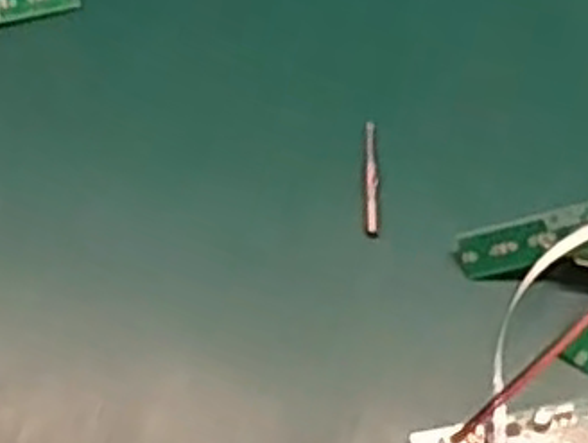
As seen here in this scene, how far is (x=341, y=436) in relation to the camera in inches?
15.66

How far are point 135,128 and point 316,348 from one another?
0.397ft

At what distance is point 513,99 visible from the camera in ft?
1.469

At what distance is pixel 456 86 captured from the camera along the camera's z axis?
0.450 meters

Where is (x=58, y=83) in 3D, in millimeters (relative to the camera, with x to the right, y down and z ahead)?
(-98, -57, 467)

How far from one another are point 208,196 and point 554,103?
144 mm

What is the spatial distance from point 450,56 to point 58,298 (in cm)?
18.4

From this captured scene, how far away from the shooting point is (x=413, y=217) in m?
0.429

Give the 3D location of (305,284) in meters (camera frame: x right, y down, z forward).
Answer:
(0.004, 0.024, 0.424)

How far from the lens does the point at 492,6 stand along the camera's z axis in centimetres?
46.5

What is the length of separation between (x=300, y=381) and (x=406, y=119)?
11.5 centimetres

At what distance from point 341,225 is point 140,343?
8.9 cm

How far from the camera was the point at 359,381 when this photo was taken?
40.6cm

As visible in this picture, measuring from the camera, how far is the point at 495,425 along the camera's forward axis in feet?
1.225

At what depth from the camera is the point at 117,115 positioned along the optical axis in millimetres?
461

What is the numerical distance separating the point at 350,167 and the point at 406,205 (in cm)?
2.8

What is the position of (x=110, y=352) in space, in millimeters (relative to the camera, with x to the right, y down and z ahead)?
(-68, 49, 413)

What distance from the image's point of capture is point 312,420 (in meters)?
0.401
